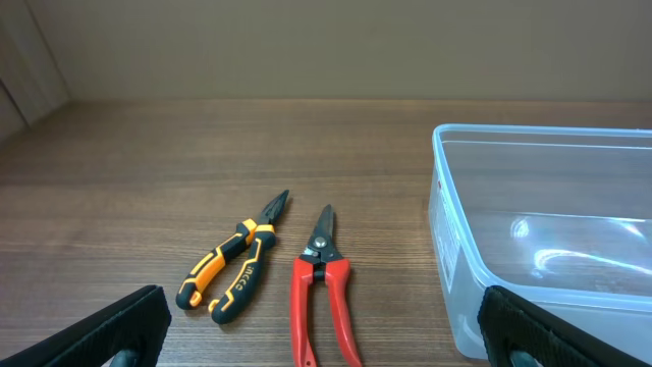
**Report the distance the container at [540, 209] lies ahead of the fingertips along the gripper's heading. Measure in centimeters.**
It's 22.7 cm.

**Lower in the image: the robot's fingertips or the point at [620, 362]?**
The point at [620, 362] is lower in the image.

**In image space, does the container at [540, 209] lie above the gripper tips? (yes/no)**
Yes.

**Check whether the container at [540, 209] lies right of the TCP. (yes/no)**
yes

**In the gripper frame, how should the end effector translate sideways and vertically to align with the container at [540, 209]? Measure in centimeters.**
It's 22.4 cm right and 10.3 cm down in the gripper's frame.

